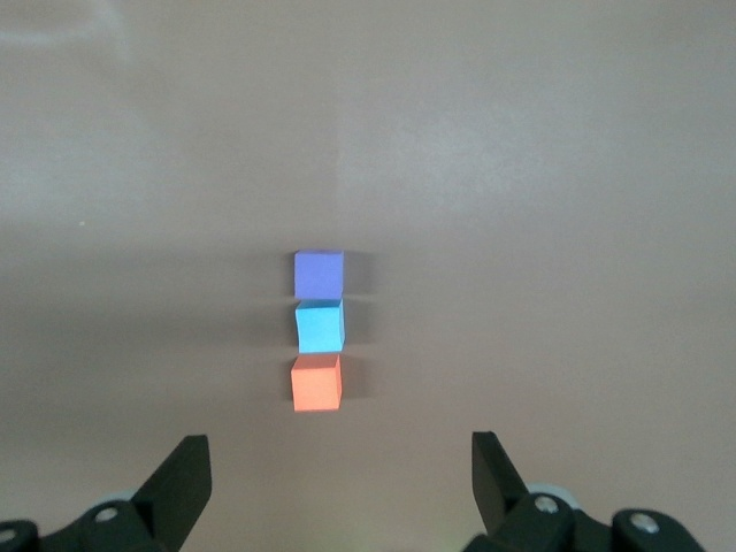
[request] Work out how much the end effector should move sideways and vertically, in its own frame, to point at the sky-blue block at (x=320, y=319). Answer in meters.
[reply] left by 0.053 m; down by 0.047 m
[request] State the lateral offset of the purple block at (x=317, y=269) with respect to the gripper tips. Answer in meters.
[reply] left by 0.055 m
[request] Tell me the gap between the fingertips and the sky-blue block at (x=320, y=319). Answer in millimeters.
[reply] 442 mm
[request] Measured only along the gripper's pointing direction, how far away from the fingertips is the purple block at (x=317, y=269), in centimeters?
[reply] 43.3 cm
